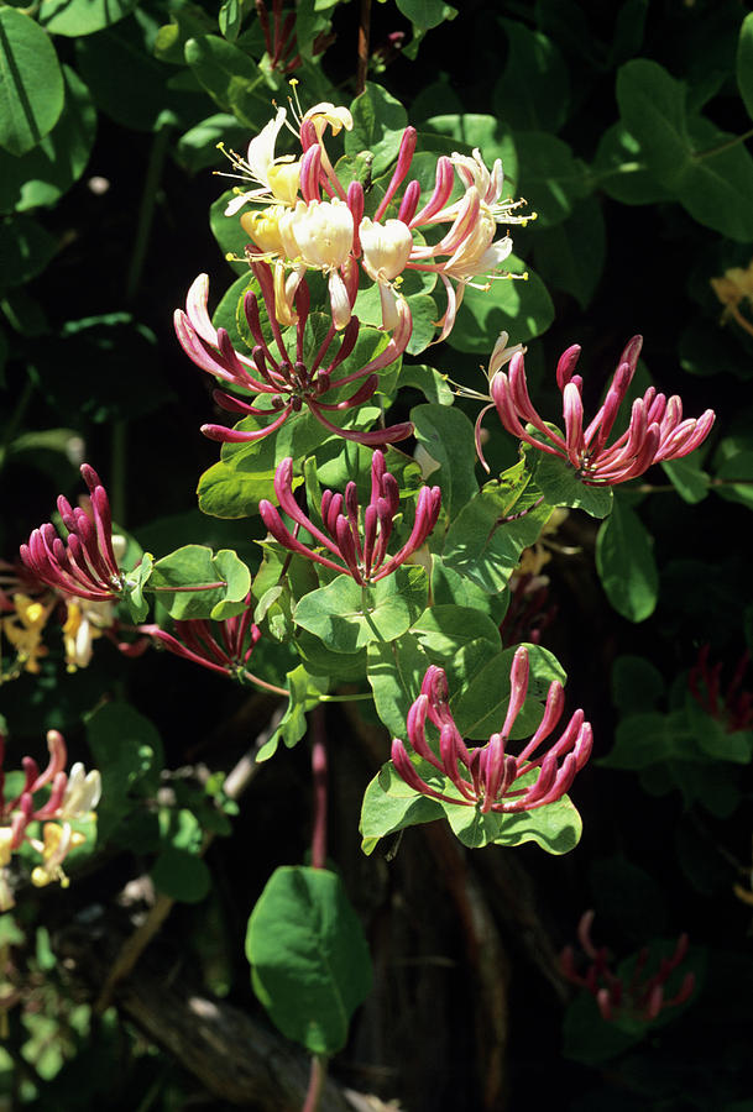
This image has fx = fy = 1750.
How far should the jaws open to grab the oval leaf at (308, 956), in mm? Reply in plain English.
Maybe 37 mm.
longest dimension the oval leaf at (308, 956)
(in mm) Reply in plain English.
59 mm or so.
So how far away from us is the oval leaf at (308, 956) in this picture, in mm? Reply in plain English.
It's 545 mm away.
